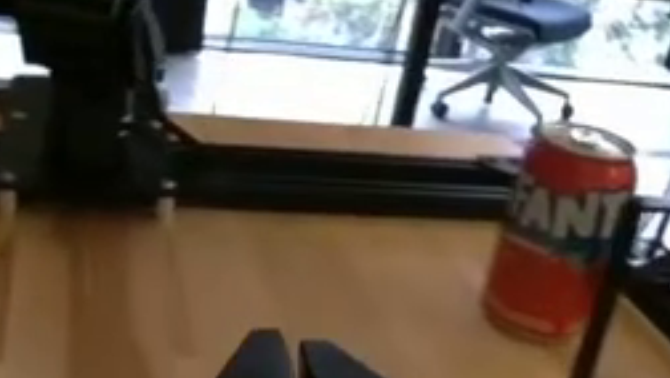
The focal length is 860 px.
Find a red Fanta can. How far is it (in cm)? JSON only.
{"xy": [572, 192], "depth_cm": 47.3}
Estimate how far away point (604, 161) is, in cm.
47.0
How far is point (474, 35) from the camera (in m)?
3.425
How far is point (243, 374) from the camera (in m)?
0.091
